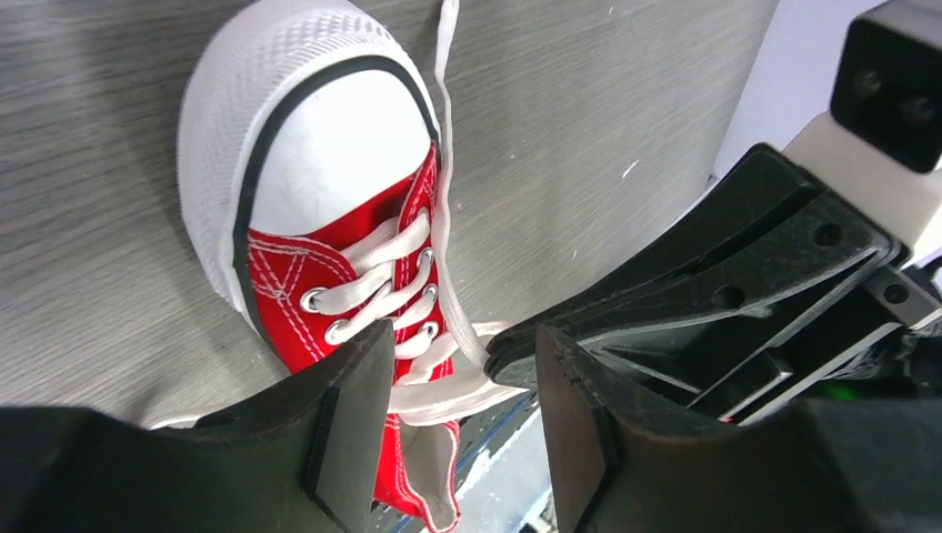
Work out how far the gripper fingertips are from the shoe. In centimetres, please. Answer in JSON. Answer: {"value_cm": 7}
